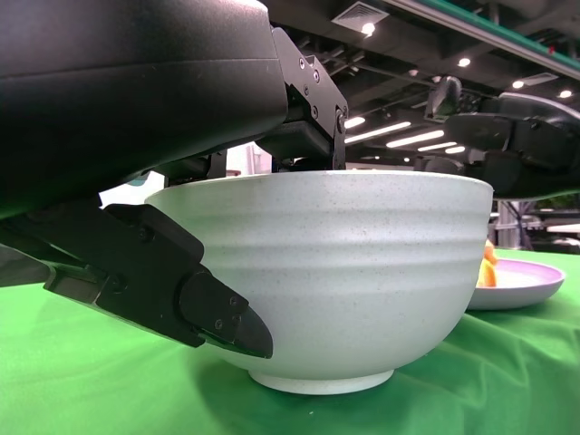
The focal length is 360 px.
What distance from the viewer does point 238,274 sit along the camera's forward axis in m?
0.147

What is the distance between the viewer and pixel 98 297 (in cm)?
8.4

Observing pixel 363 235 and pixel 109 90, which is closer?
pixel 109 90

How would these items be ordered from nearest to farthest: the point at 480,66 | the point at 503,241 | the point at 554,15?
1. the point at 503,241
2. the point at 554,15
3. the point at 480,66

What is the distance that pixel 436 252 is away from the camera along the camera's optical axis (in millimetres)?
141

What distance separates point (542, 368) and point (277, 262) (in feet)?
0.597

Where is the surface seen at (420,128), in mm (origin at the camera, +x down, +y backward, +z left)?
(-1650, -6458, -2269)

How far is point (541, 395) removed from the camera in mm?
184

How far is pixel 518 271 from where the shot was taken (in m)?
0.412

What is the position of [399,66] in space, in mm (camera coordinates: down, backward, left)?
(-2473, -5737, -1682)

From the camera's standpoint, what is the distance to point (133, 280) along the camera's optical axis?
0.090 meters

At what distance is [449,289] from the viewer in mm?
145

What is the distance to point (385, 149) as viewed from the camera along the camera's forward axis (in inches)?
262.14

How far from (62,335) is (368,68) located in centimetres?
601.7

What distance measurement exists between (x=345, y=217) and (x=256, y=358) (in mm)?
70

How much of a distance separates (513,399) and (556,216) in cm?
343.6

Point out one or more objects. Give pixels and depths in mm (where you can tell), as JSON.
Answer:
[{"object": "bowl", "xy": [363, 271], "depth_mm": 139}, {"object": "plate", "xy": [517, 280]}]

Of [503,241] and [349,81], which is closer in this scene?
[503,241]
